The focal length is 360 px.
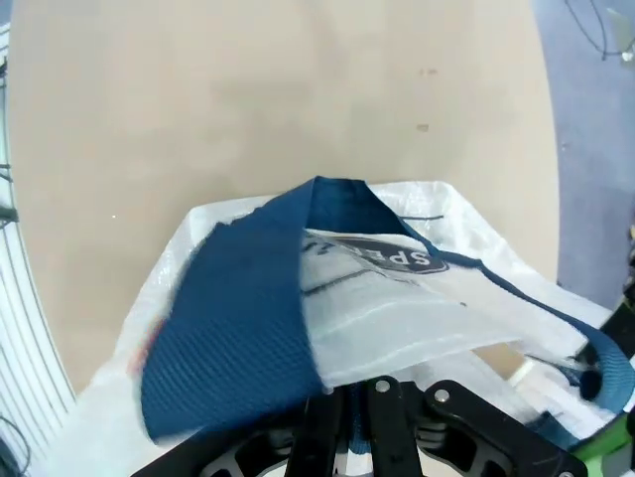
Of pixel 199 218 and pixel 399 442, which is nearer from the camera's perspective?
pixel 399 442

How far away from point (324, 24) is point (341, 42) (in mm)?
24

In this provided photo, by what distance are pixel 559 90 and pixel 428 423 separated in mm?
1959

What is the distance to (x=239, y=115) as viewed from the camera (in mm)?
298

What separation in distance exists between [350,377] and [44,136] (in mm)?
337

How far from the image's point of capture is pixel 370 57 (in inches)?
12.27

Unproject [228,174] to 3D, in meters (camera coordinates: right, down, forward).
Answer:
(-0.079, -0.063, 0.306)

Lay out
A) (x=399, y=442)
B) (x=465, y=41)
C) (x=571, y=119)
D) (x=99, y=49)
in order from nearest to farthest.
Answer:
(x=399, y=442) < (x=99, y=49) < (x=465, y=41) < (x=571, y=119)

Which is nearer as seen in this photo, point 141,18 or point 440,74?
point 141,18

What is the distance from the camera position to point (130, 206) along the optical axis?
291mm

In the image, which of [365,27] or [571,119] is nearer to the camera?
[365,27]

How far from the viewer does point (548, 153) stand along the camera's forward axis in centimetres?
38.2

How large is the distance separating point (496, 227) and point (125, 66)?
0.425 meters

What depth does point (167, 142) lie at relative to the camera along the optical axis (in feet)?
0.942

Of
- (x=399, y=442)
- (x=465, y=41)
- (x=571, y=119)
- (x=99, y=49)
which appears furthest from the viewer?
(x=571, y=119)

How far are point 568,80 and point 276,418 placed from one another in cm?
207.9

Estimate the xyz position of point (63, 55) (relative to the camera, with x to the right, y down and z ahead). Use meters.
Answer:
(-0.240, -0.179, 0.240)

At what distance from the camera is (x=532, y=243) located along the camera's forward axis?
401 mm

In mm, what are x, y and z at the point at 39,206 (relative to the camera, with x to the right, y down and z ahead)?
(-265, -38, 266)

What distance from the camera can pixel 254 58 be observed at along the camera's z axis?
28.9 cm

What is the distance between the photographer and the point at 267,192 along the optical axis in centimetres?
31.8

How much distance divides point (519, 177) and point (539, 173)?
3.8cm

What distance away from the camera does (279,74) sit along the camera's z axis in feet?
0.975
